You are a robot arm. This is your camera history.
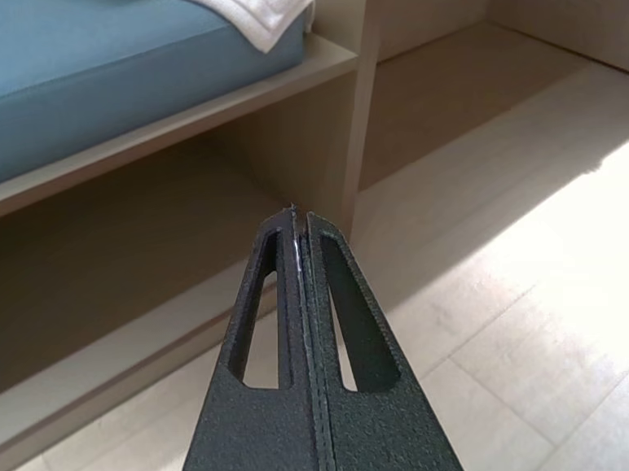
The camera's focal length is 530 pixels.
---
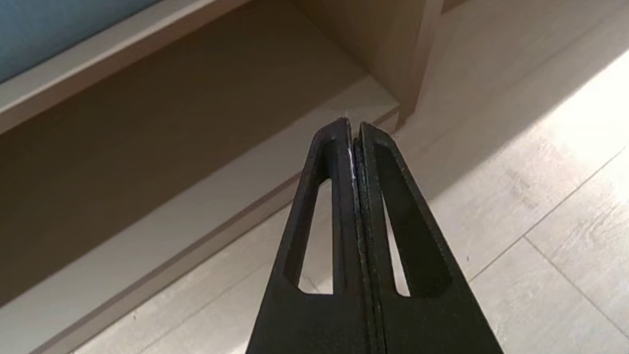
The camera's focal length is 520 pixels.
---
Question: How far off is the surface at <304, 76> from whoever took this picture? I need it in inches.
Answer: ~31.7 in

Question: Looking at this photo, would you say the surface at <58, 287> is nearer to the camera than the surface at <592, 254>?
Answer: yes

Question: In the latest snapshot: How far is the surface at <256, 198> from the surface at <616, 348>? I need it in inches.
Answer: ~20.4 in

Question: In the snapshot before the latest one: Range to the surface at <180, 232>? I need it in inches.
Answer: ~37.3 in

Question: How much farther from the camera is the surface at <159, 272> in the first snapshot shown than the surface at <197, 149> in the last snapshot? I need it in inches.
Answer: 5.3 in

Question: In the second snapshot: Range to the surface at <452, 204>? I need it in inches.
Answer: ~31.1 in

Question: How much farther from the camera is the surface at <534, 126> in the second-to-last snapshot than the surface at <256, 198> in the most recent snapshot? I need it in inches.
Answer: 28.1 in

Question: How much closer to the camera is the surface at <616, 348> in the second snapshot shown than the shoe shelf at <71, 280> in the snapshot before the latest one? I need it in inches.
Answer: 6.1 in

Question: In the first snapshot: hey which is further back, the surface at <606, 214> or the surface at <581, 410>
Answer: the surface at <606, 214>

